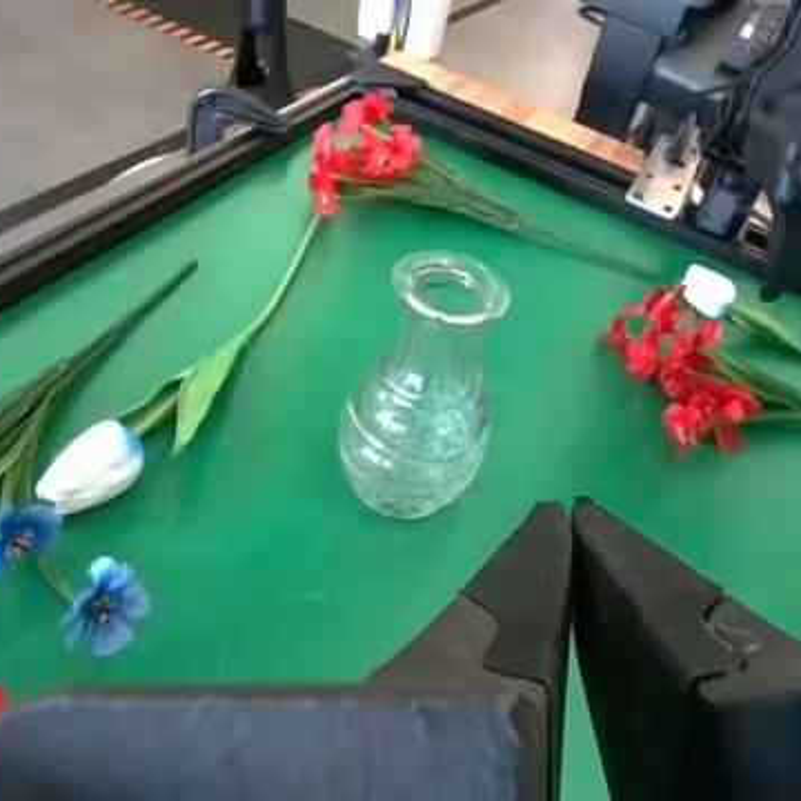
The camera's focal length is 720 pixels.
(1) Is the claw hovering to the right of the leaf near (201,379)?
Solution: yes
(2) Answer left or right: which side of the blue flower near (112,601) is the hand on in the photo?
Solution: right
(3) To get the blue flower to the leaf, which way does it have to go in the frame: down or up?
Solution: up
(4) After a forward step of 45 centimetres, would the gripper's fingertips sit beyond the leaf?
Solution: yes
